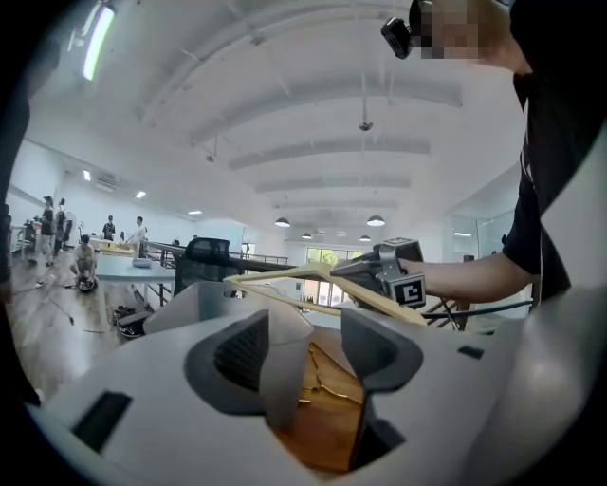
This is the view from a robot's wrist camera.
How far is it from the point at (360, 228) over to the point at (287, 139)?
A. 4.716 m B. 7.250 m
A.
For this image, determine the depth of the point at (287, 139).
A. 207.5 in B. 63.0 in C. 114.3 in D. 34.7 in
C.
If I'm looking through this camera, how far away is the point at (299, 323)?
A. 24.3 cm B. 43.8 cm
A.
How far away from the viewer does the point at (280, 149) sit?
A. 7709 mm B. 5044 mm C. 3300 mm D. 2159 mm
C.
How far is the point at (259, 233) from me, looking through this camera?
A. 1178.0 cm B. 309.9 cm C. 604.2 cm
C.
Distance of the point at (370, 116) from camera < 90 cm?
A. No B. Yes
A.
